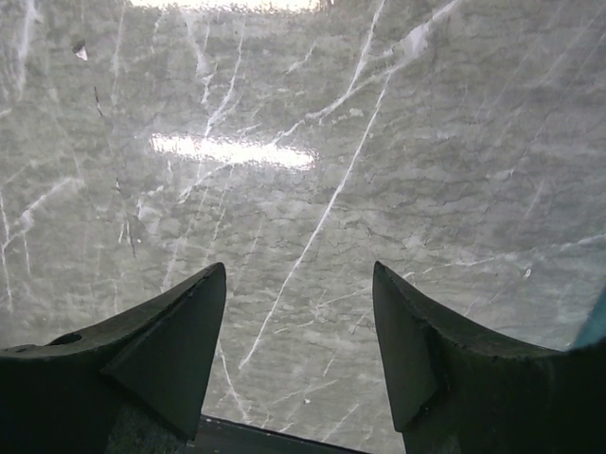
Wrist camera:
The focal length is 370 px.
### the camera and the point at [510, 325] more than 20 cm apart?
yes

### quick q: the point at [73, 111] under 40 cm from the cam?
yes

### So how far away from us is the point at [327, 290] in this picture (centimeters)? Reply in plain English.
The camera is 32.5 cm from the point at [327, 290].

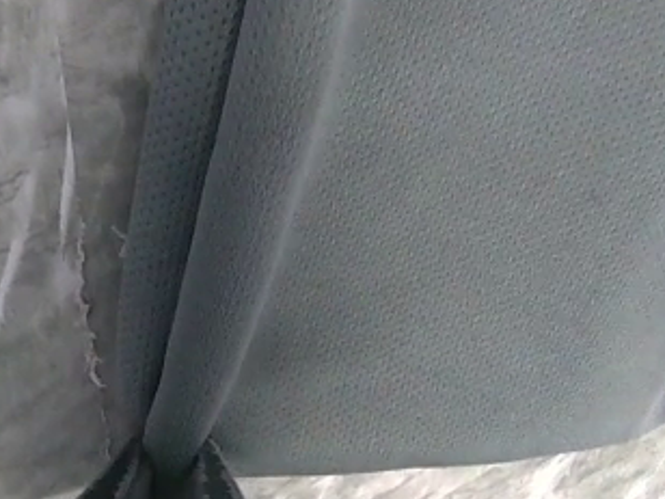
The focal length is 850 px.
### the camera and the point at [504, 57] more than 6 cm apart?
yes

### quick q: the point at [480, 16] under 30 cm from the cam?
yes

### So how far away from us is the point at [443, 372] in this picture (centimeters)? Reply in plain English.
The camera is 17.2 cm from the point at [443, 372].

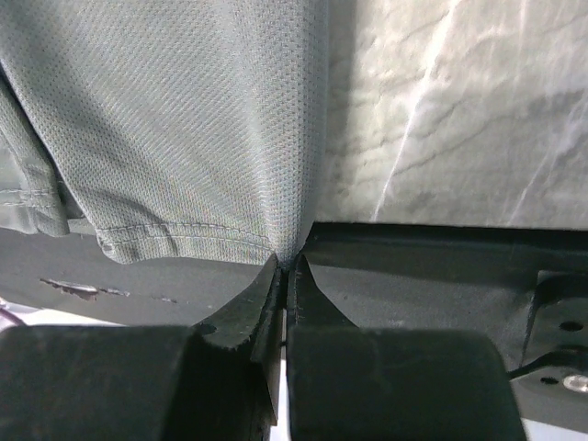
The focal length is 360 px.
### the camera and the point at [22, 378] more than 1.6 cm apart?
yes

### quick q: the point at [51, 278] under 10 cm from the cam?
no

### So how far away from us is the point at [484, 268] in this picture (centimeters)? Reply in plain English.
The camera is 12.2 cm from the point at [484, 268].

